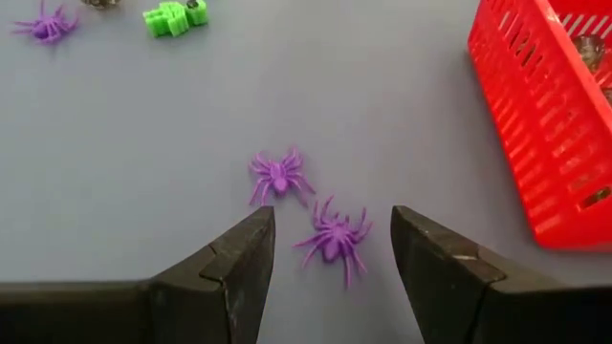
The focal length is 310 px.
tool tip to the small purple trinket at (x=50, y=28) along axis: 93 millimeters.
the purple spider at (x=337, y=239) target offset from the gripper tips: Right 3 millimeters, down 13 millimeters, forward 10 millimeters.
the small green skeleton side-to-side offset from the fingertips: Left 84 millimeters.
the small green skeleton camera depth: 170 millimeters.
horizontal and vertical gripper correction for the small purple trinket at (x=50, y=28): Left 153 millimeters, up 70 millimeters.
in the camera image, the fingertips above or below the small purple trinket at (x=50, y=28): Below.
